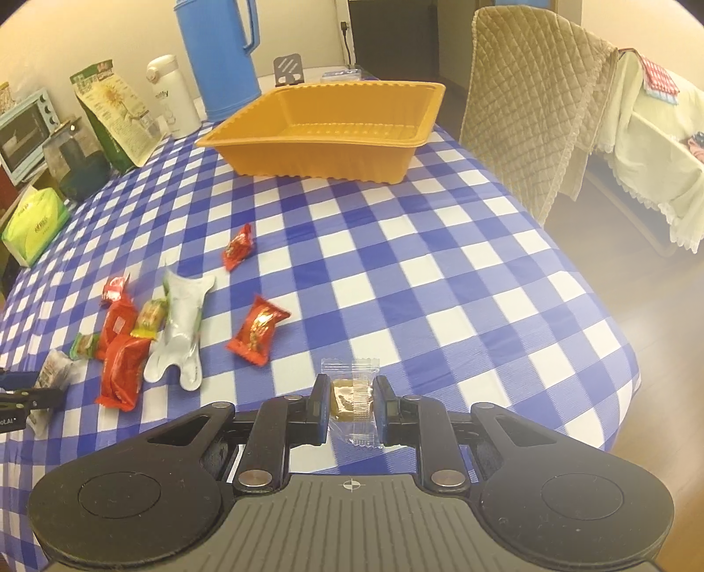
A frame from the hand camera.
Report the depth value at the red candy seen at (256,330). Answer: I'd estimate 22.0 cm.
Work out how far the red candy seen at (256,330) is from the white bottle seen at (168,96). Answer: 56.2 cm or so.
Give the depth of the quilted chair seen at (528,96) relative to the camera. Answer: It's roughly 59.9 cm from the lens.
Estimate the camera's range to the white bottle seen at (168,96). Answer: Close to 46.6 cm.
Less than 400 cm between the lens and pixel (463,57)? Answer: yes
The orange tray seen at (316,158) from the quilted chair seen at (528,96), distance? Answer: Roughly 65.1 cm in a straight line.
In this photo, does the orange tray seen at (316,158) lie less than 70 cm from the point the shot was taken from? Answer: yes
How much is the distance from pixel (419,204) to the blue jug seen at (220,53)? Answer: Approximately 52.2 cm.
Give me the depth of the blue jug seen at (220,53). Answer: It's roughly 45.7 cm from the lens.
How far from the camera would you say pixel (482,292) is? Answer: Roughly 23.7 cm.
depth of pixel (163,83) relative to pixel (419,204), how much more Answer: Something like 13.7 cm.
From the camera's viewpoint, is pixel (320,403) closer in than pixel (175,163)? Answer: yes
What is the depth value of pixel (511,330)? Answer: That's 21.4 cm.
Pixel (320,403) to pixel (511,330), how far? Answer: About 16.9 cm, straight-line.
